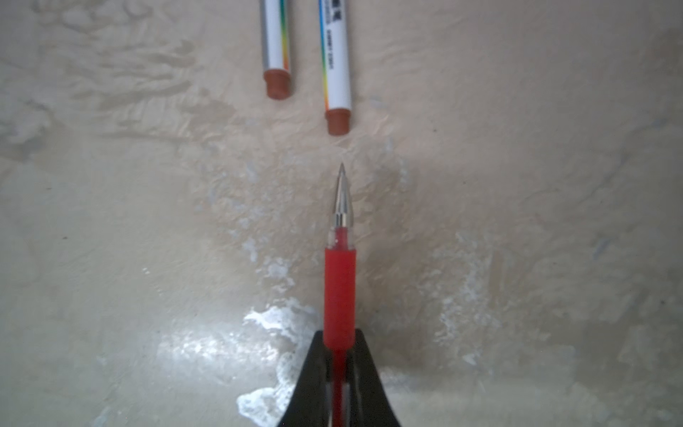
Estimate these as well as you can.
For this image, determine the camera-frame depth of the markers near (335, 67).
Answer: 9.2 centimeters
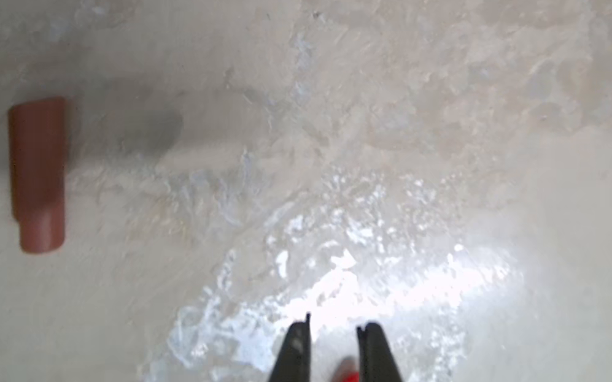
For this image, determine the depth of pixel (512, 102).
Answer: 15.3 centimeters
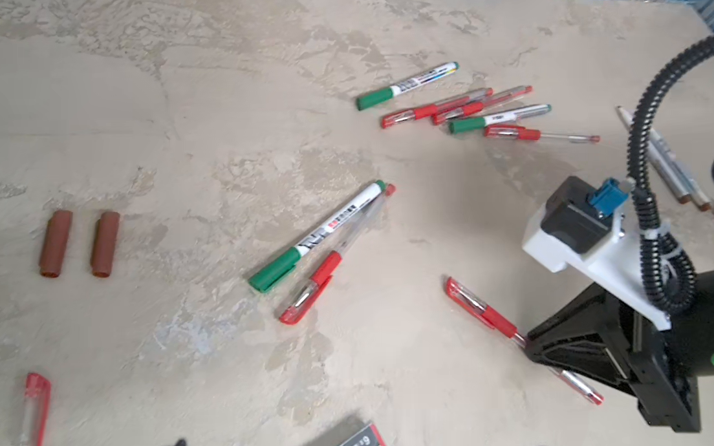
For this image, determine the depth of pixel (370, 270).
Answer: 34.7 centimeters
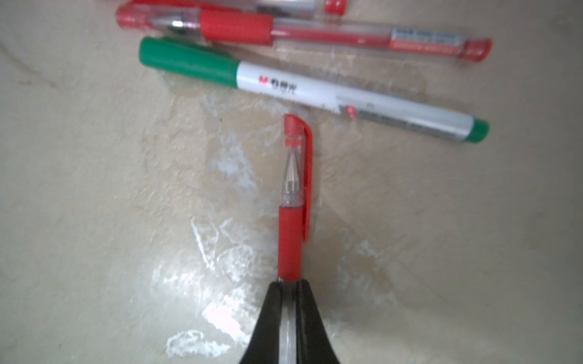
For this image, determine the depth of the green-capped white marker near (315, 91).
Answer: 8.0 centimeters
